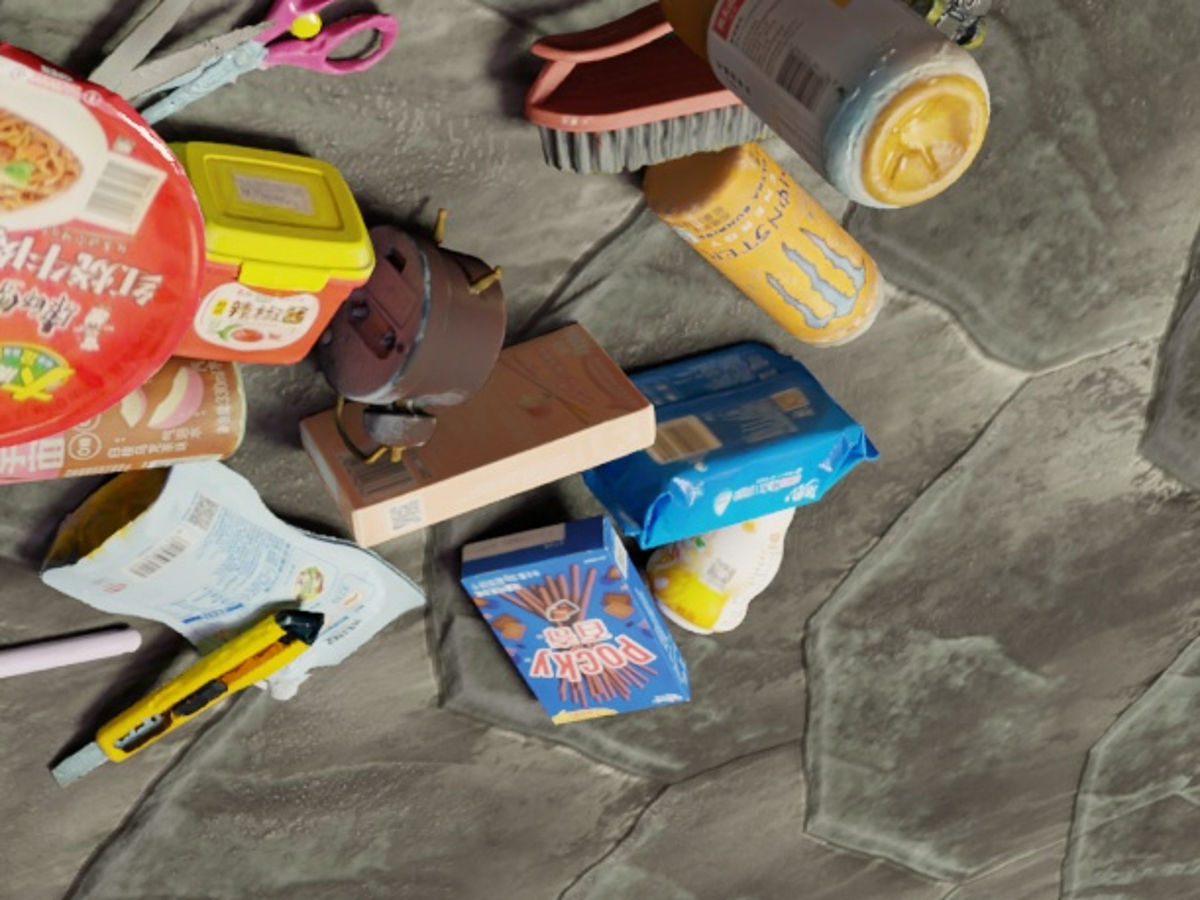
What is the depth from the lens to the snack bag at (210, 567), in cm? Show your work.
Opposite edges: (85, 498), (371, 638)
True span across the line of sight: about 16.3 cm
Apparent span = sqrt((371 - 85)^2 + (638 - 498)^2) = 318 px
Focal length: about 1800 px
Depth = focal length * true span / apparent span = 1800 * 16.3 / 318 = 92.3 cm
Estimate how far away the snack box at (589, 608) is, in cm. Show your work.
Opposite edges: (464, 547), (688, 700)
True span across the line of sight: about 15.3 cm
Apparent span = sqrt((688 - 464)^2 + (700 - 547)^2) = 271 px
Depth = focal length * true span / apparent span = 1800 * 15.3 / 271 = 101.6 cm
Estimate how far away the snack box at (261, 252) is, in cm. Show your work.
Opposite edges: (272, 150), (272, 364)
True span across the line of sight: about 9.4 cm
Apparent span = 364 - 150 = 214 px
Depth = focal length * true span / apparent span = 1800 * 9.4 / 214 = 79.1 cm
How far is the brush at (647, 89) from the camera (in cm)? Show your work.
Opposite edges: (545, 159), (750, 109)
True span across the line of sight: about 9.6 cm
Apparent span = sqrt((750 - 545)^2 + (159 - 109)^2) = 211 px
Depth = focal length * true span / apparent span = 1800 * 9.6 / 211 = 81.9 cm
